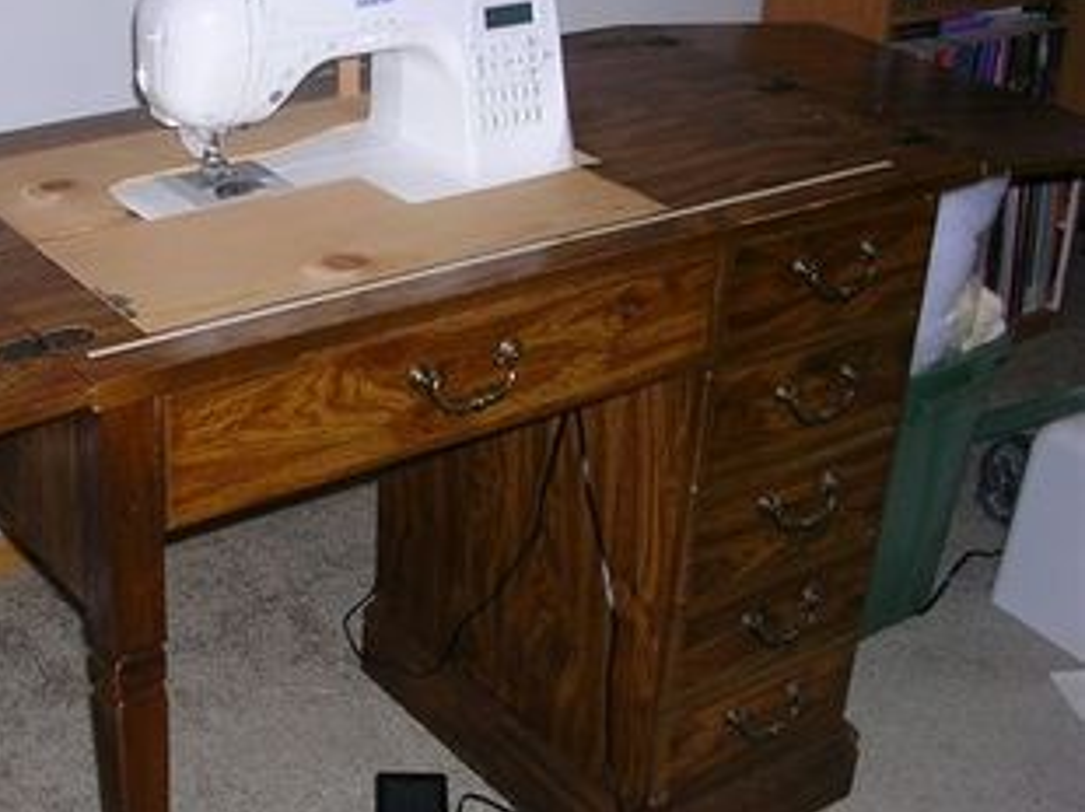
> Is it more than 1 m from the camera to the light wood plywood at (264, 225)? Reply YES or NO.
YES
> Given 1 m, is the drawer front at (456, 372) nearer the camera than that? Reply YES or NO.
NO
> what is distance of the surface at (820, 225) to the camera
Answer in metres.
2.41
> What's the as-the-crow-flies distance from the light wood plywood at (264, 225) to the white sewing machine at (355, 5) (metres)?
0.22
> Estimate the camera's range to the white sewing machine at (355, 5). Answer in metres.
2.31
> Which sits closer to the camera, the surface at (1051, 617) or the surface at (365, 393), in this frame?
surface at (365, 393)
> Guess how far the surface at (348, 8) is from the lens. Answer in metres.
2.31
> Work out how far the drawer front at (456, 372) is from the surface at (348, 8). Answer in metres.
0.36
